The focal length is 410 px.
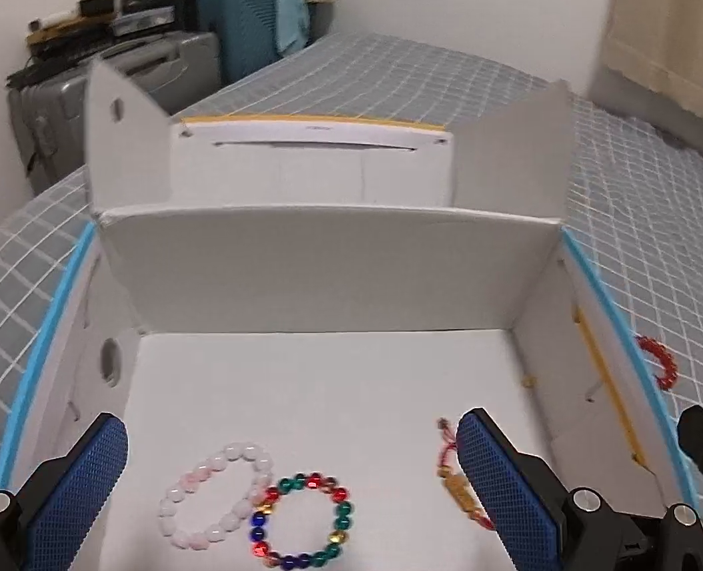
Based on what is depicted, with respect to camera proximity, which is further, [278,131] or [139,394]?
[278,131]

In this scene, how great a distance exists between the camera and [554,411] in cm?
28.5

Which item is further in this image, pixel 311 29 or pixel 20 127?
pixel 311 29

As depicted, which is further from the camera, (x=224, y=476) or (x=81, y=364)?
(x=224, y=476)

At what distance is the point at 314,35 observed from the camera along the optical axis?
1.223m

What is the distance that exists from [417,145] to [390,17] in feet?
2.980

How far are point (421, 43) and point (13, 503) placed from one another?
53.11 inches

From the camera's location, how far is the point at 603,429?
0.225 meters

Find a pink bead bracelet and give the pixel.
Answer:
[214,499]

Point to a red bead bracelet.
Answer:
[661, 355]

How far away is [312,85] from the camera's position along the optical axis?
2.772ft

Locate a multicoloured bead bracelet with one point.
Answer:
(301, 522)

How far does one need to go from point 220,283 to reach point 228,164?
22.3cm

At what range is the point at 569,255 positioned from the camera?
0.274 metres

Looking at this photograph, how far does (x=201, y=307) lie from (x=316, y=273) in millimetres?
92

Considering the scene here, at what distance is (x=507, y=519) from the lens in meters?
0.077

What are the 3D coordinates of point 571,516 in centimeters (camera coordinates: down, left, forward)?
(4.4, -4.6, 6.4)

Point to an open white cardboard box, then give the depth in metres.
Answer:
[327,261], 0.281 metres

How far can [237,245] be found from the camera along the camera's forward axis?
10.26 inches

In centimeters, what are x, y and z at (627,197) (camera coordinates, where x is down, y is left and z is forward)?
(-18.0, -56.6, 67.9)

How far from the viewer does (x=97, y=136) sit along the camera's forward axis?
227 millimetres
